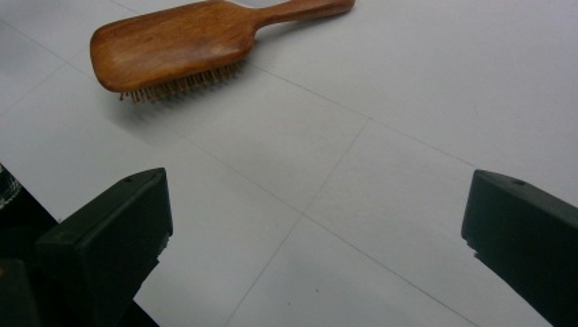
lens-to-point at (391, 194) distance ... 20.3 cm
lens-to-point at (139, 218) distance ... 7.3 cm
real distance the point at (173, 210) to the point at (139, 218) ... 15.6 cm
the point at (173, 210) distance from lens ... 22.0 cm
